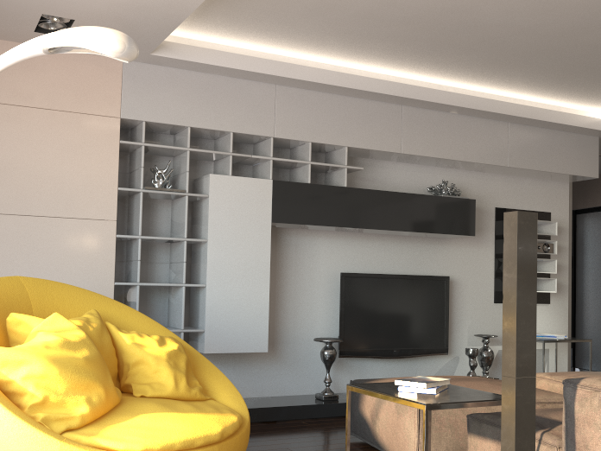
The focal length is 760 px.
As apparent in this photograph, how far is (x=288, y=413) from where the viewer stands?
5.53 metres

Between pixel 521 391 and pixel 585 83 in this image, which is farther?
pixel 585 83

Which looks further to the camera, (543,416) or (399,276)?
(399,276)

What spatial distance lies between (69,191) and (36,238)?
1.22 ft

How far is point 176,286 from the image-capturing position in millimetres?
5505

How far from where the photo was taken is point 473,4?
453cm

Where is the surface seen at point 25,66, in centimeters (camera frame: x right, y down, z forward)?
(-176, -102, 499)

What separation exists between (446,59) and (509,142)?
147 centimetres

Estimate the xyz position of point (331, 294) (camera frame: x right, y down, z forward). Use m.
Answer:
(0.26, 0.57, 6.29)

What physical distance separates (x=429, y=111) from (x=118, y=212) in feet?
8.79

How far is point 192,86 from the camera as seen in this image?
548cm

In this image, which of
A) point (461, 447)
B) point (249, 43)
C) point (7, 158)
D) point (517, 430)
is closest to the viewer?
point (517, 430)

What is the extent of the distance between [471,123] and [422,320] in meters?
1.76

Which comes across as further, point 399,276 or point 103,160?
point 399,276

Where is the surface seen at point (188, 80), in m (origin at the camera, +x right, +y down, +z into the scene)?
(-0.79, -1.02, 5.47)

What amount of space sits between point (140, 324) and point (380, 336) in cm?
274

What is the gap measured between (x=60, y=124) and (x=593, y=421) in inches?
149

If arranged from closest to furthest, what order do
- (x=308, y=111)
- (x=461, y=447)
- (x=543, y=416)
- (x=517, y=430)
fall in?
(x=517, y=430) → (x=543, y=416) → (x=461, y=447) → (x=308, y=111)

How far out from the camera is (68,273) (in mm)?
5027

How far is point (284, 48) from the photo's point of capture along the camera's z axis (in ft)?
18.1

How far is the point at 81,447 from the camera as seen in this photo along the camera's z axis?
272 centimetres

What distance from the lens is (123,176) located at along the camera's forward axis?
558cm

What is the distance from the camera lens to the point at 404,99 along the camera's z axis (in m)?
6.09
